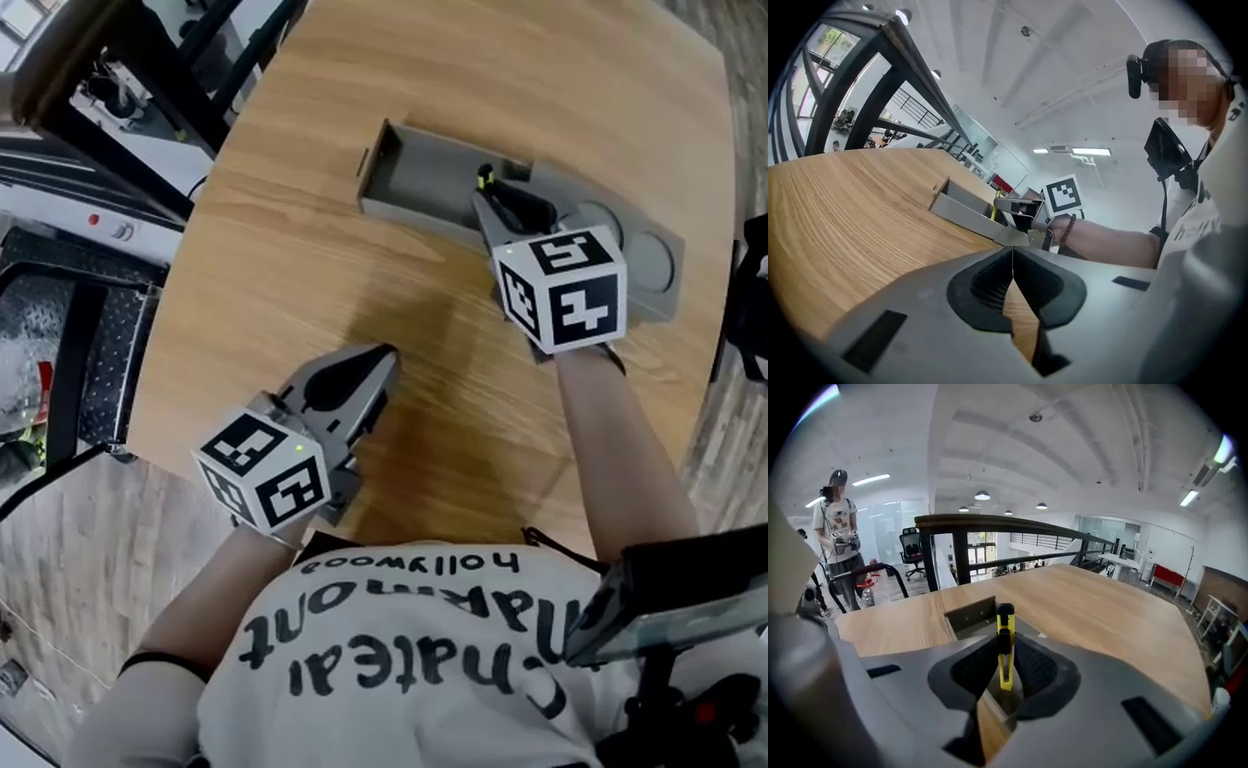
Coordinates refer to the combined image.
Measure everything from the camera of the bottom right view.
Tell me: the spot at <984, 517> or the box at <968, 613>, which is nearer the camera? the box at <968, 613>
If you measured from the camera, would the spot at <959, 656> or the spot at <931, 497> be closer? the spot at <959, 656>
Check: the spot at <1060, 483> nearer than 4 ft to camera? no
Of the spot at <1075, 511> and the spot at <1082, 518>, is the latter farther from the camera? yes
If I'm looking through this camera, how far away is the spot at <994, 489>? about 11.6 ft
